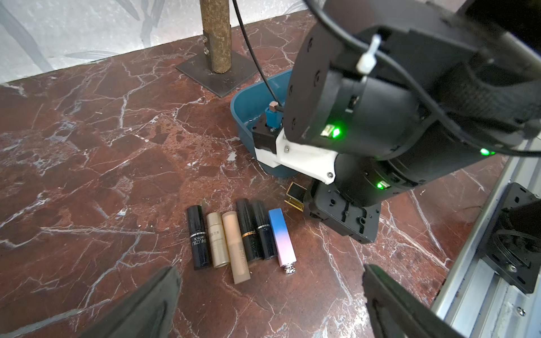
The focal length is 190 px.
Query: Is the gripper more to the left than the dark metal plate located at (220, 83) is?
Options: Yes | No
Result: No
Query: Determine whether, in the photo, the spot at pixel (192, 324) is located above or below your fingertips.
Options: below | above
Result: below
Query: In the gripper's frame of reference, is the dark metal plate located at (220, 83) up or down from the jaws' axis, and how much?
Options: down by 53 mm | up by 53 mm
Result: up by 53 mm
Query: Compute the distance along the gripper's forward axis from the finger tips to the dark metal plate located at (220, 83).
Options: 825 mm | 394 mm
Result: 394 mm
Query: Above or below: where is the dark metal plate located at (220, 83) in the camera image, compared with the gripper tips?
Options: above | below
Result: above
